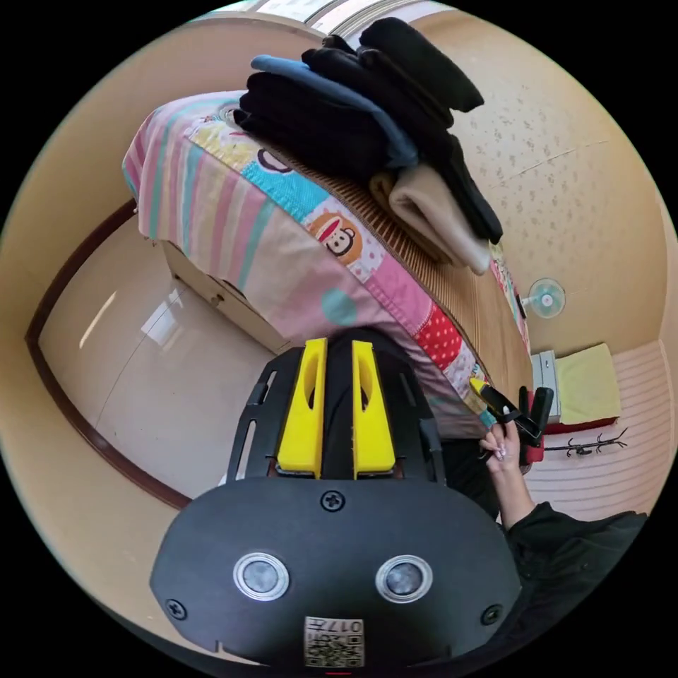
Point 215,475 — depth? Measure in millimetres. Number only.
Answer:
612
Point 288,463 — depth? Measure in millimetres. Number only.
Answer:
61
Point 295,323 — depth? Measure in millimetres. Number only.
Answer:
457
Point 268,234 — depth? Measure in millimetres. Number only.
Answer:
273
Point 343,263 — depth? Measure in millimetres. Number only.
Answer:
286
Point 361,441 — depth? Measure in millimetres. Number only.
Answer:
69
